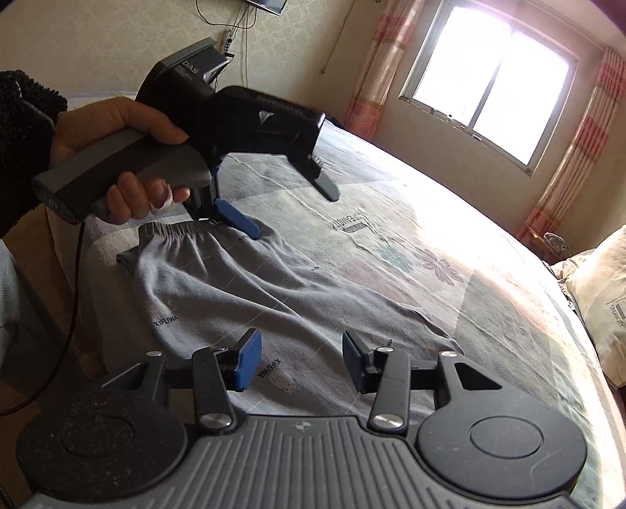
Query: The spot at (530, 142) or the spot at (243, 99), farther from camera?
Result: the spot at (530, 142)
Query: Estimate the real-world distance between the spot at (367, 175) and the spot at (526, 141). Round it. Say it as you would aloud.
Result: two hundred twenty-two centimetres
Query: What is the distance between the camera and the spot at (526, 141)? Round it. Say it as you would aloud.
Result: one hundred eighty-two centimetres
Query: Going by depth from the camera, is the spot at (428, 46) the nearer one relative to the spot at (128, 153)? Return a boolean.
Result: false
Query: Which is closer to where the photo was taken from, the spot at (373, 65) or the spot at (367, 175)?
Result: the spot at (367, 175)
